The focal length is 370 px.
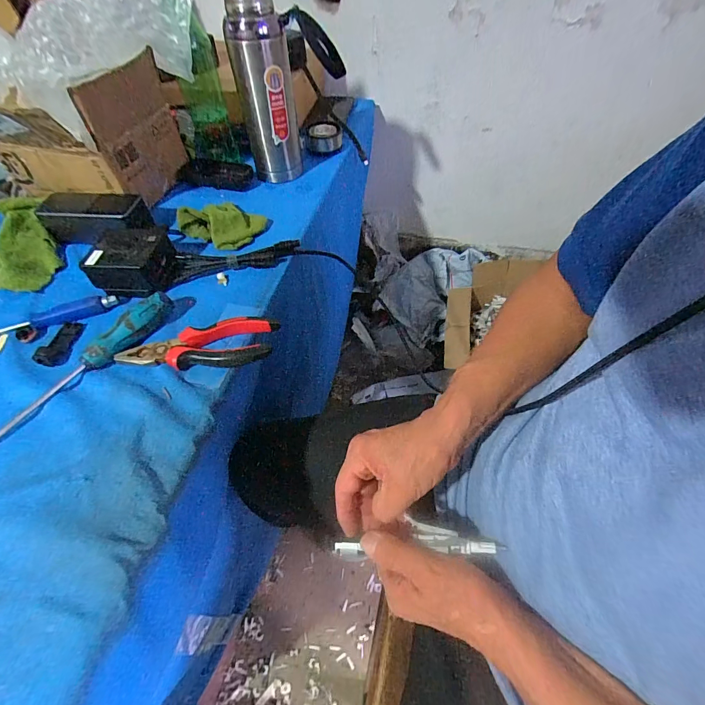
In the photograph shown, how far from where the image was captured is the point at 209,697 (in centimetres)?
70.1

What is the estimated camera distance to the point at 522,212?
94.4 cm

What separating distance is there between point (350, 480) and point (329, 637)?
0.644 m

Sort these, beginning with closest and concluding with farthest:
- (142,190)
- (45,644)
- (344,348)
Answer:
(45,644) < (142,190) < (344,348)

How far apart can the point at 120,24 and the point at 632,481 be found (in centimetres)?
72.4

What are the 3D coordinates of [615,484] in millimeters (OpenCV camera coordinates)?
(163, 81, 223)

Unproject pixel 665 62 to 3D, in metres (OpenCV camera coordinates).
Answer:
(0.561, -0.519, 0.647)

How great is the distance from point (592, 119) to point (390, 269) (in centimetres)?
53.6

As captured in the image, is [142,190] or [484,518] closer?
[484,518]

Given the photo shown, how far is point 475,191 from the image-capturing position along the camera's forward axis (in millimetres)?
918

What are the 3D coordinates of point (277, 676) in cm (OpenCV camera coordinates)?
(-14.4, 63.3, 71.4)

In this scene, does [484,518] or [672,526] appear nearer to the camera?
[672,526]

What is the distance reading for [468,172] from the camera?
0.880m

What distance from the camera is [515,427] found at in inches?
12.36

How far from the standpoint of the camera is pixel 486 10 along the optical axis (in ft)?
2.112

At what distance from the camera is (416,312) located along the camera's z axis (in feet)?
3.443

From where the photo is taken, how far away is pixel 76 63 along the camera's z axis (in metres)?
0.485

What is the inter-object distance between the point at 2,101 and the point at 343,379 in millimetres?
826

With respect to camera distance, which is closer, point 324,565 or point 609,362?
point 609,362

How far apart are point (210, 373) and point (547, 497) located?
1.061ft

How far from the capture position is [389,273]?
102.6 centimetres

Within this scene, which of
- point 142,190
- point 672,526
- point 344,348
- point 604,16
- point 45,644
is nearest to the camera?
point 672,526

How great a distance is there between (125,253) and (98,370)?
146 millimetres
